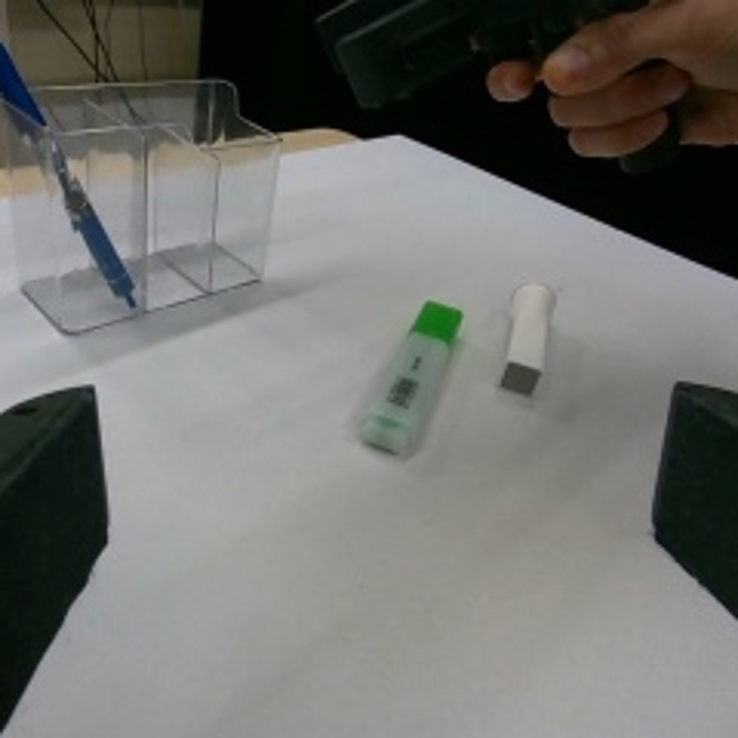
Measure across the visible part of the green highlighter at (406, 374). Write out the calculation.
Real size ≈ 2.5 cm
Edge pixels: (389, 369), (439, 385)
Apparent size = √((439 - 389)² + (385 - 369)²) = 52 px
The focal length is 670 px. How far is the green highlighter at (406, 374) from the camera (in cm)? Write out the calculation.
Depth = focal length × real size / apparent size = 670 × 2.5 / 52 = 32.2 cm
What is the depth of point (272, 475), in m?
0.274
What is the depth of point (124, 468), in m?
0.263
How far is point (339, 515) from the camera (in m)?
0.262
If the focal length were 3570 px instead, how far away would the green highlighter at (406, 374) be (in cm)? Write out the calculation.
Depth = focal length × real size / apparent size = 3570 × 2.5 / 52 = 171.6 cm
